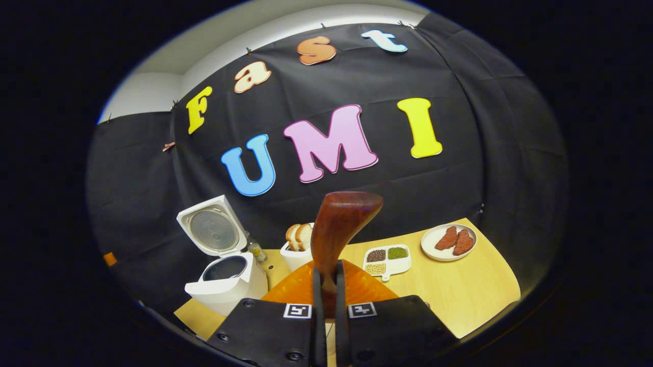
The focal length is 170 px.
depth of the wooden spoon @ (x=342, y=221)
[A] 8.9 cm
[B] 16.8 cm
A
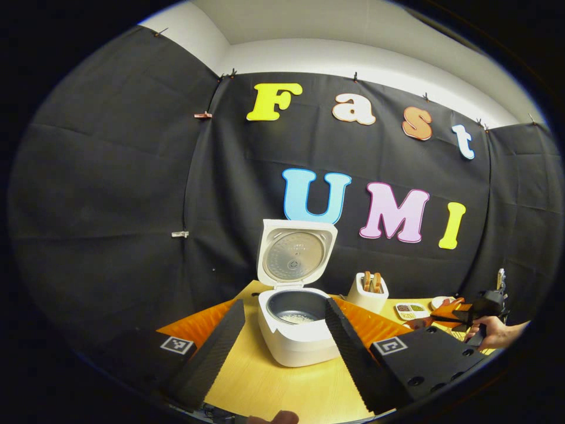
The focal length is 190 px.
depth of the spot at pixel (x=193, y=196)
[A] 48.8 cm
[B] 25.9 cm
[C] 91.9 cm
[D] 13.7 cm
C
